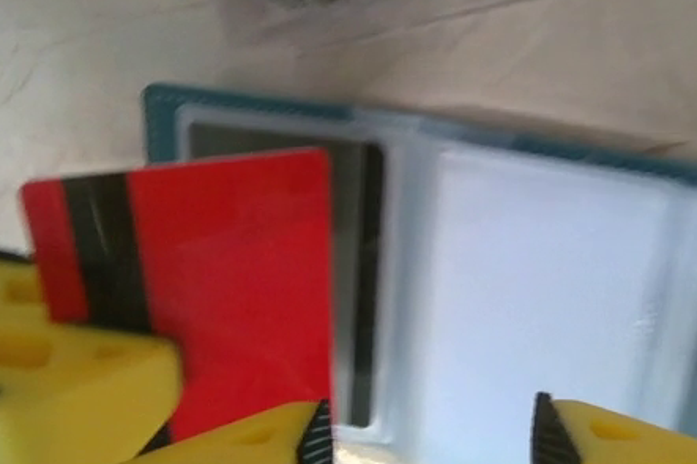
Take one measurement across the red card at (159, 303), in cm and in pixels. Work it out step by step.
True size ≈ 5.2 cm
Edge pixels: (51, 317), (329, 283)
Size in pixels = √((329 − 51)² + (317 − 283)²) = 280 px
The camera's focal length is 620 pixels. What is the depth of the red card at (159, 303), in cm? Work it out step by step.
Distance from the camera = focal length × true size / size in pixels = 620 × 5.2 / 280 = 11.5 cm
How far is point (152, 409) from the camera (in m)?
0.12
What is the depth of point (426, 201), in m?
0.15
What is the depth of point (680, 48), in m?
0.13
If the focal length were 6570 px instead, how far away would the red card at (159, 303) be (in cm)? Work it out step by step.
Distance from the camera = focal length × true size / size in pixels = 6570 × 5.2 / 280 = 122.0 cm
